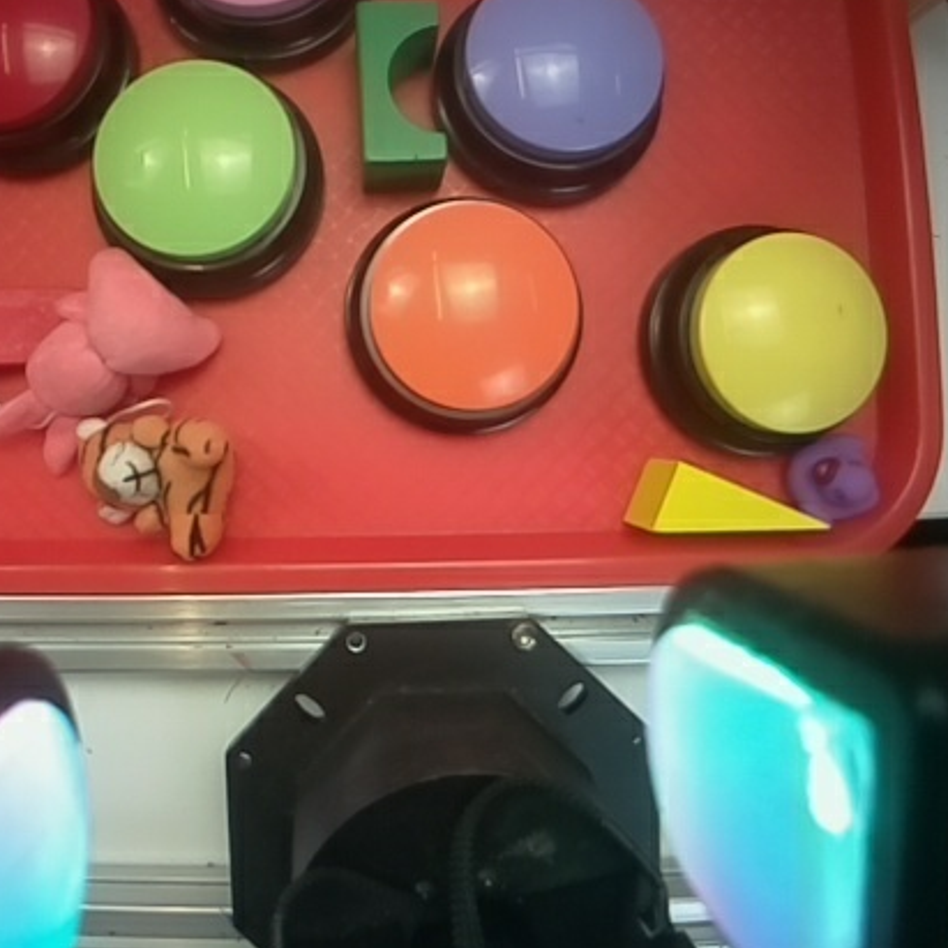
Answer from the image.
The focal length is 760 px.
If I add a logo on one half, which half keeps it off the tiger, right or left?
Right.
Is the tiger's pixel x-coordinate greater than half the image width?
No.
